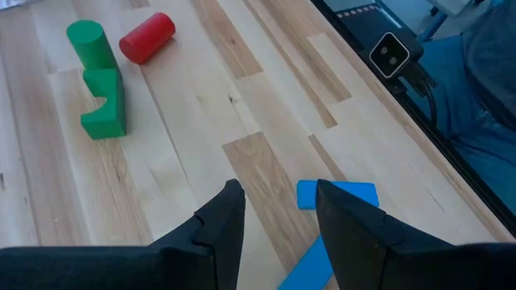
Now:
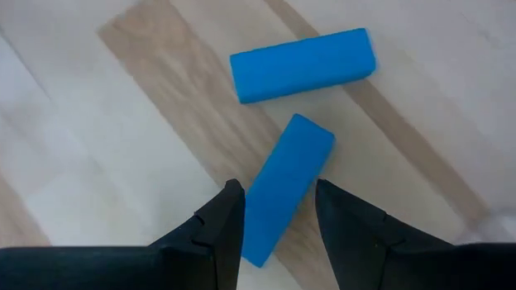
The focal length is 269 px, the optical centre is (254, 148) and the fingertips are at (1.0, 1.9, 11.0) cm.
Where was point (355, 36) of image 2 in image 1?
[367, 186]
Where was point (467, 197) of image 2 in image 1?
out of view
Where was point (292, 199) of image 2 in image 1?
[327, 274]
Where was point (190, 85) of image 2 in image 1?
[271, 191]
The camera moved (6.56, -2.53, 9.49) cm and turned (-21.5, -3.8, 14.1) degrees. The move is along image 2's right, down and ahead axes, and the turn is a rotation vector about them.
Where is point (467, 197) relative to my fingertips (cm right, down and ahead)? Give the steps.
In image 1: out of view, so can't triangulate
Estimated depth ≈ 14.6 cm
Right of the camera = (x − centre x) × depth ÷ focal length = (467 − 254) × 14.6 ÷ 269 = 11.6 cm
Down from the camera = (y − centre y) × depth ÷ focal length = (197 − 148) × 14.6 ÷ 269 = 2.7 cm
Offset = (right, down, depth) − fingertips = (11.6, 2.7, 14.6) − (1.0, 1.9, 11.0) = (10.6, 0.8, 3.6) cm
Between the fingers? no
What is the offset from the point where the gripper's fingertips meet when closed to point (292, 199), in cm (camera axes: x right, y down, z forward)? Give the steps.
In image 1: (327, 274)
Lens distortion: small
Without the rotation = (327, 274) rotated by (21.5, 3.8, -14.1) degrees = (355, 146)
Shift in x = 355 − 292 = 63 px
Pixels from centre = 355 − 254 = 101 px
Depth = (focal length × move right − pixels from centre × move ahead) ÷ shift = (269 × 6.56 − 101 × 9.49) ÷ 63 = (1764.64 − 958.49) ÷ 63 = 806.15 ÷ 63 = 12.8 cm
Right of the camera = (x − centre x) × depth ÷ focal length = (292 − 254) × 12.8 ÷ 269 = 1.8 cm
Down from the camera = (y − centre y) × depth ÷ focal length = (199 − 148) × 12.8 ÷ 269 = 2.4 cm
Offset = (right, down, depth) − fingertips = (1.8, 2.4, 12.8) − (1.0, 1.9, 11.0) = (0.8, 0.5, 1.8) cm
Between the fingers? maybe
